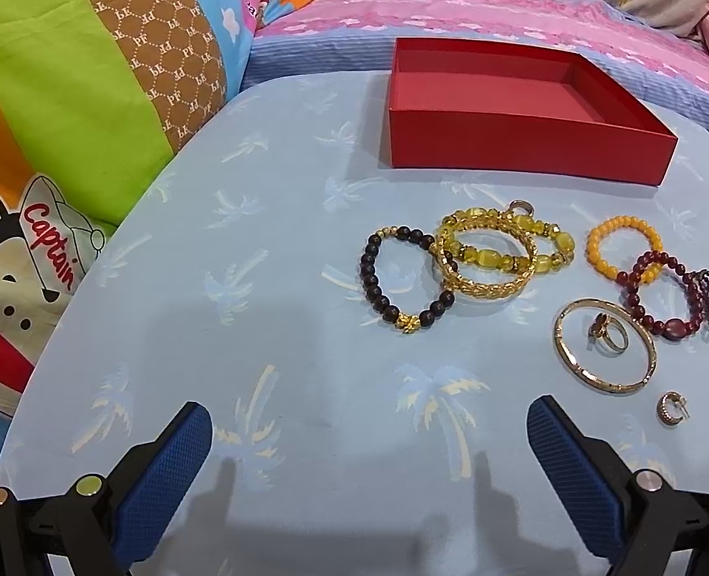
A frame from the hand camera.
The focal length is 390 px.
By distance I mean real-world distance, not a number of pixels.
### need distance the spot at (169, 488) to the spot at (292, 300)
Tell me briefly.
About 13.5 centimetres.

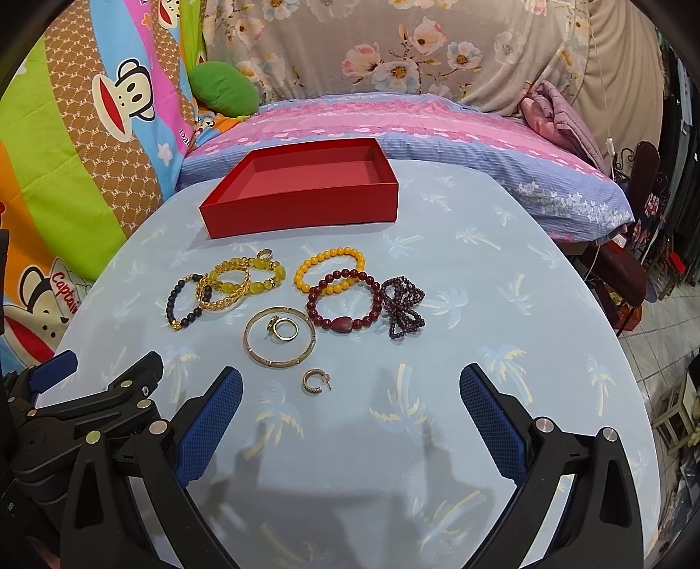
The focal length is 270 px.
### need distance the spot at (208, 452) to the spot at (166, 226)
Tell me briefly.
About 42.0 centimetres.

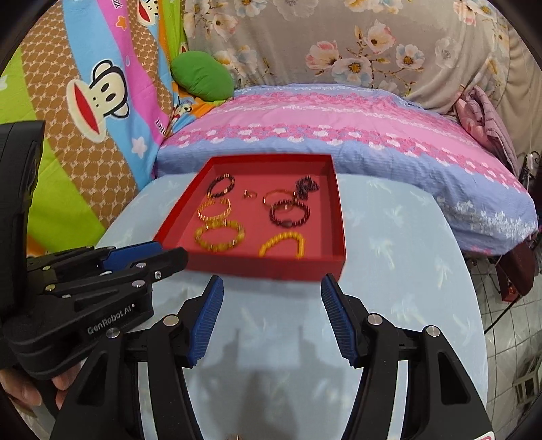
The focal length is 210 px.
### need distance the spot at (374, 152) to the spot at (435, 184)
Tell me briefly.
About 16.7 centimetres.

